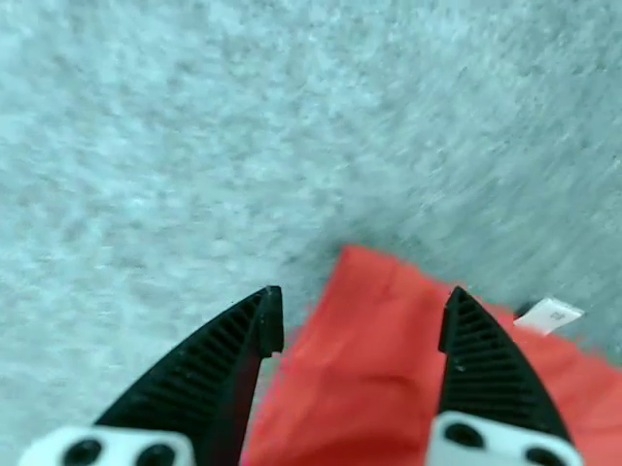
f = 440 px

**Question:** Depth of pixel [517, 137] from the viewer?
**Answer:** ~135 millimetres

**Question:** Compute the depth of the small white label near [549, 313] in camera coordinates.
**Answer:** ~161 millimetres

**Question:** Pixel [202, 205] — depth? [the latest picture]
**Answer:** ~139 millimetres

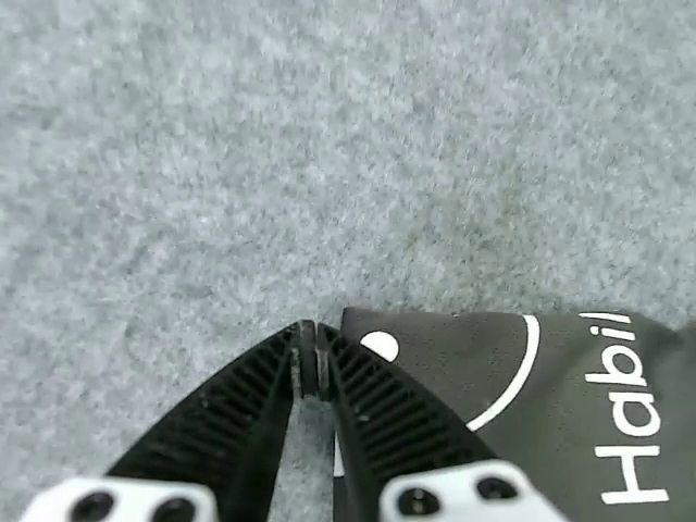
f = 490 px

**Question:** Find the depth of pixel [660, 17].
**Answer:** ~205 millimetres

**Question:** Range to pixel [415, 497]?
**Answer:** ~74 millimetres

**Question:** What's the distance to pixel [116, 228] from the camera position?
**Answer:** ~152 millimetres

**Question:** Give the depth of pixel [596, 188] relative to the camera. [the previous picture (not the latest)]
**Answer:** ~143 millimetres

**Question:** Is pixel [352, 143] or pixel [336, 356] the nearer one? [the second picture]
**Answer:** Pixel [336, 356]

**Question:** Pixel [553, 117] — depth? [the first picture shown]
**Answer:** ~134 millimetres

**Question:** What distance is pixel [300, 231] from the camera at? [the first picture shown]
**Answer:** ~143 millimetres

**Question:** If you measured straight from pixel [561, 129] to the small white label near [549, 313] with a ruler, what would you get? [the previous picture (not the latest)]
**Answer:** ~67 millimetres

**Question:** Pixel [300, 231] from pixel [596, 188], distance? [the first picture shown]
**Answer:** ~96 millimetres

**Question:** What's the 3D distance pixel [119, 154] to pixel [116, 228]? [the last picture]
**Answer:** ~23 millimetres

